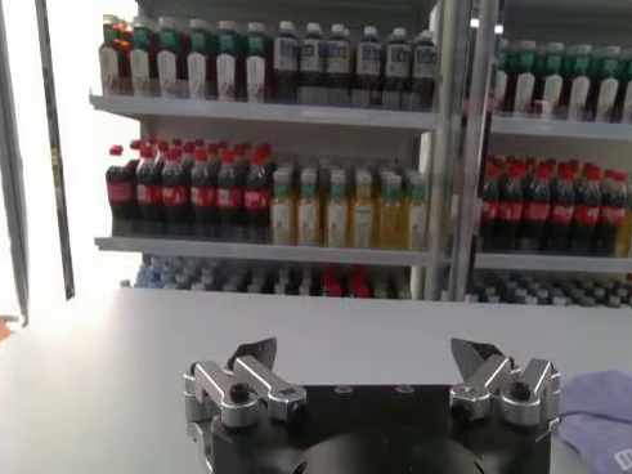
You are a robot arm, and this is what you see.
Input: How far away does the point at (98, 106) sit from the point where this was shot, in meters?
Output: 1.114 m
Input: I want to know how far the point at (308, 151) is from the camera. Use meters.
Output: 1.436 m
Input: What's the camera's distance to the point at (139, 339), in meters?
Output: 0.474 m
Input: Is the point at (617, 344) farther from the camera than the point at (404, 125), or is it the other way around?
Output: The point at (404, 125)
Input: Estimate the camera's range to the point at (249, 106). Use meters.
Output: 1.074 m
Input: Quick one: depth of the point at (533, 19), in meters?
Output: 1.269 m
